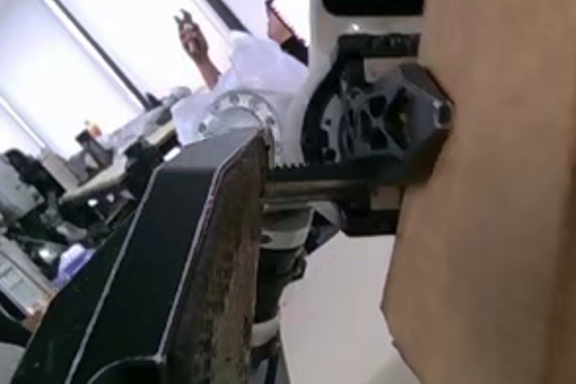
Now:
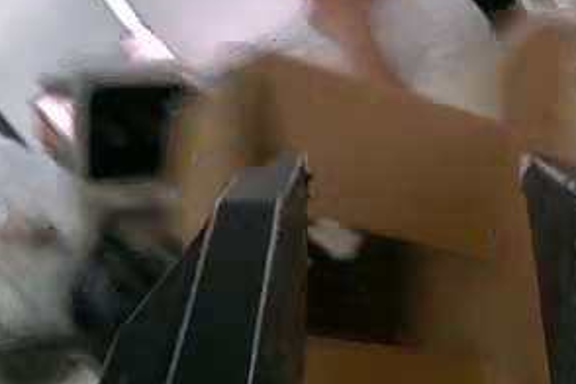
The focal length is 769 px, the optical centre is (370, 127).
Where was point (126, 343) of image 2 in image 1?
on the gripper
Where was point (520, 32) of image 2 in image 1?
moved
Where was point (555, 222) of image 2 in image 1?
on the gripper
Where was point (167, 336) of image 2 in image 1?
on the gripper
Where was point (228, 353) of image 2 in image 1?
on the gripper
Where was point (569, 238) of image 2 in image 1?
on the gripper
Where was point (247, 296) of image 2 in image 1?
on the gripper
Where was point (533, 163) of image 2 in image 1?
on the gripper
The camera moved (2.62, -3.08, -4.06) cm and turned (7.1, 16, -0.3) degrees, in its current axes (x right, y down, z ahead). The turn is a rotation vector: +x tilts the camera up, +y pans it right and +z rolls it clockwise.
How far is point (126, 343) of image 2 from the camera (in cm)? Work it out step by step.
Match in image 1: it moves with the camera, so can't triangulate
Depth ≈ 6.6 cm
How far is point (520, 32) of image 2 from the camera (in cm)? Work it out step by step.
Match in image 1: it moved, so can't triangulate
Depth ≈ 13.4 cm
